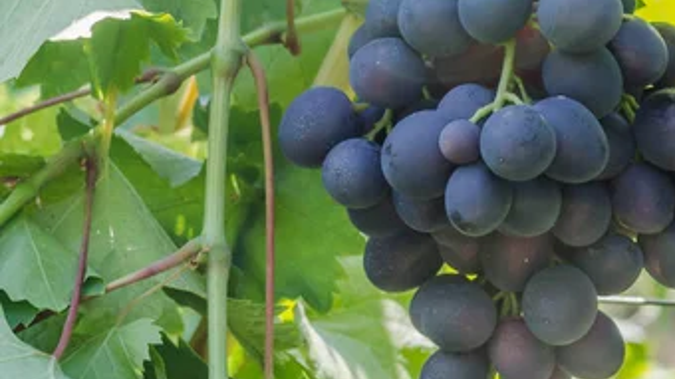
The true width of the black grape @ x=415, y=157 is 23 mm.
Judging by eye, the vine stem @ x=267, y=217 is 675 mm from the camera.
As the crow flies, the vine stem @ x=267, y=217 to the black grape @ x=415, y=157 is 85 mm.
